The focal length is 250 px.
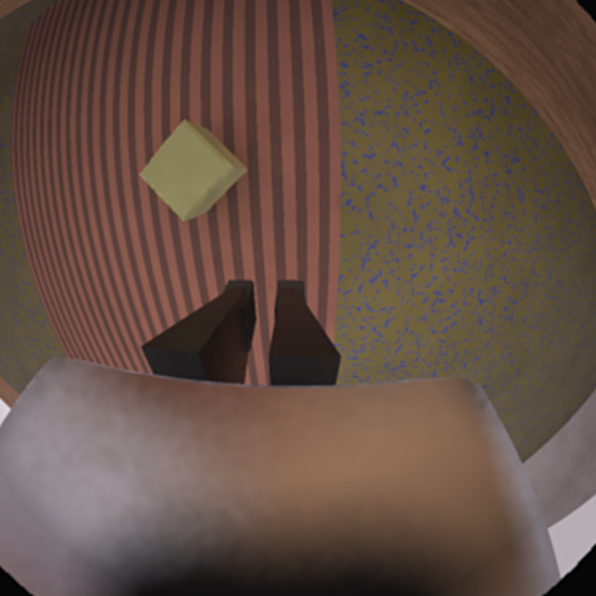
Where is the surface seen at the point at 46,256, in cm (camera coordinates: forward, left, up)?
(13.1, 20.8, 3.1)

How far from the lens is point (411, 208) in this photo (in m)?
0.123

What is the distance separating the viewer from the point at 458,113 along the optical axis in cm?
9.4

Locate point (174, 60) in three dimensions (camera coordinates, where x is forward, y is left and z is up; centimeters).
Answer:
(8.0, 6.6, 12.8)

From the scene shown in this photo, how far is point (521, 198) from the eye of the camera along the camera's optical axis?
114 millimetres

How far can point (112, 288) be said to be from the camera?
0.475 feet

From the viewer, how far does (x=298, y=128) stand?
10.4 centimetres

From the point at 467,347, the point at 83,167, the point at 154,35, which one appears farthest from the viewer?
the point at 467,347

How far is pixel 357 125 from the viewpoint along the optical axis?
10.3cm

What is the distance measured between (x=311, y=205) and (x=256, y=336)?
0.290 ft

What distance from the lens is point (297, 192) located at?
0.391ft

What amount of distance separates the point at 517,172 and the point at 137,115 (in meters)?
0.240

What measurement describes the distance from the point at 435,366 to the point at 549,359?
20.0 centimetres

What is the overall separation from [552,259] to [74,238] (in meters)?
0.380

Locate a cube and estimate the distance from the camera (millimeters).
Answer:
(192, 170), 85 millimeters

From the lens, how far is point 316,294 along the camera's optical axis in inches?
5.77

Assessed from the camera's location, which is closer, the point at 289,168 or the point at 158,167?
the point at 158,167
